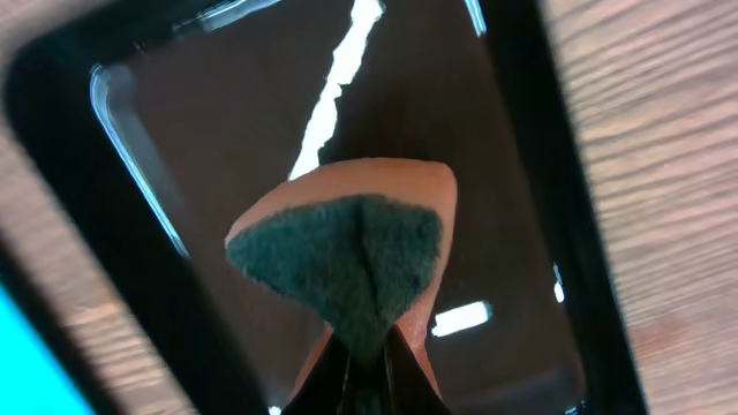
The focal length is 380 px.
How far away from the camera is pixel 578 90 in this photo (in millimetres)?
164

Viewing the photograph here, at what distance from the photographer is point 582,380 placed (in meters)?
0.202

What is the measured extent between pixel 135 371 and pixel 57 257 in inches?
2.98

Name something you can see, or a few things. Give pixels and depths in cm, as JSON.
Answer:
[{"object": "fuzzy green-orange sponge", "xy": [345, 249], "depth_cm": 8.2}]

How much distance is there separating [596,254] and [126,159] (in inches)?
8.82

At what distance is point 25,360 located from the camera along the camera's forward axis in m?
0.206

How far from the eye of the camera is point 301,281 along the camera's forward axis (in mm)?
84

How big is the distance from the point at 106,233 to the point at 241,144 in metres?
0.066

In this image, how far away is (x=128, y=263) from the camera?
159 millimetres

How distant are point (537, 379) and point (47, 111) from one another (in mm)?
261

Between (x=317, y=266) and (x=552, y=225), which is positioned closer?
(x=317, y=266)

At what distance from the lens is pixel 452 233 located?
0.590 feet

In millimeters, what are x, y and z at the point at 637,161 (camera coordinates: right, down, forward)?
(126, -20, 172)

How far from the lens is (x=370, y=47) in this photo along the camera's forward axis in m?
0.158

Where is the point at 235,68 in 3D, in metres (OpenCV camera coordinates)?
(-0.056, -0.059, 0.161)

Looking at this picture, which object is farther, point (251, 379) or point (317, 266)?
point (251, 379)

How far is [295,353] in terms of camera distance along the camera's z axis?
0.201 meters

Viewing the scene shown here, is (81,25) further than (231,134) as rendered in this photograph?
No
